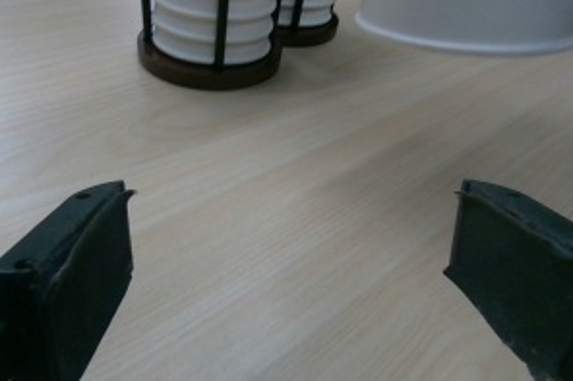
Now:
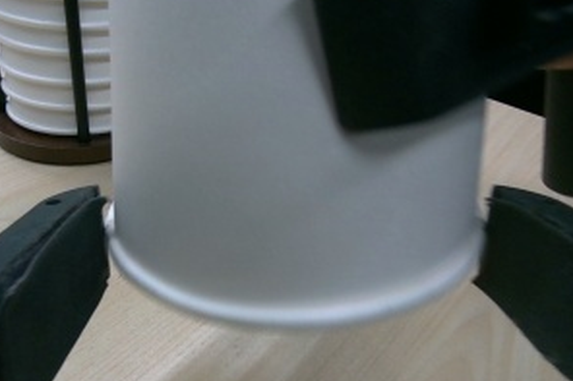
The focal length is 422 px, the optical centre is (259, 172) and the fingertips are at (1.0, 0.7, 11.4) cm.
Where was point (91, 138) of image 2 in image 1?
[225, 68]
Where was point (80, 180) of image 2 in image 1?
[214, 104]
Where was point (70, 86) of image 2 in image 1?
[214, 20]
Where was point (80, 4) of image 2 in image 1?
out of view
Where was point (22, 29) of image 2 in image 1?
out of view
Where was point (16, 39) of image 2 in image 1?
out of view
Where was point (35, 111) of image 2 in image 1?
[180, 40]
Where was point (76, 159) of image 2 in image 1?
[212, 85]
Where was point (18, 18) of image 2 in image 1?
out of view
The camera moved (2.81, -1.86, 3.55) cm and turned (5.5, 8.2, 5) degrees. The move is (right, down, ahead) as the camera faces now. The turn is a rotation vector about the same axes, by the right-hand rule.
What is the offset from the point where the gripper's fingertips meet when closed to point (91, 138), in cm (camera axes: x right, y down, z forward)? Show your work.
Same point in image 1: (225, 68)
Lens distortion: small
With the camera's turn undone = (225, 68) rotated by (-5.5, -8.2, -5) degrees = (157, 114)
Shift in x = 157 − 91 = 66 px
Pixels from centre = 157 − 259 = -102 px
Depth = (focal length × move right − pixels from centre × move ahead) ÷ shift = (422 × 2.81 − (-102) × 3.55) ÷ 66 = (1185.82 − (-362.1)) ÷ 66 = 1547.92 ÷ 66 = 23.5 cm
Right of the camera = (x − centre x) × depth ÷ focal length = (91 − 259) × 23.5 ÷ 422 = -9.4 cm
Down from the camera = (y − centre y) × depth ÷ focal length = (138 − 172) × 23.5 ÷ 422 = -1.9 cm
Offset = (right, down, depth) − fingertips = (-9.4, -1.9, 23.5) − (1.0, 0.7, 11.4) = (-10.4, -2.6, 12.1) cm
Between the fingers? no
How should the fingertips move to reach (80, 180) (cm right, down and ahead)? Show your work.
Same point in image 1: (214, 104)
Lens distortion: small
With the camera's turn undone = (214, 104) rotated by (-5.5, -8.2, -5) degrees = (148, 151)
Shift in x = 148 − 80 = 68 px
Pixels from centre = 148 − 259 = -111 px
Depth = (focal length × move right − pixels from centre × move ahead) ÷ shift = (422 × 2.81 − (-111) × 3.55) ÷ 68 = (1185.82 − (-394.05)) ÷ 68 = 1579.87 ÷ 68 = 23.2 cm
Right of the camera = (x − centre x) × depth ÷ focal length = (80 − 259) × 23.2 ÷ 422 = -9.8 cm
Down from the camera = (y − centre y) × depth ÷ focal length = (180 − 172) × 23.2 ÷ 422 = 0.4 cm
Offset = (right, down, depth) − fingertips = (-9.8, 0.4, 23.2) − (1.0, 0.7, 11.4) = (-10.8, -0.3, 11.8) cm
Between the fingers? no
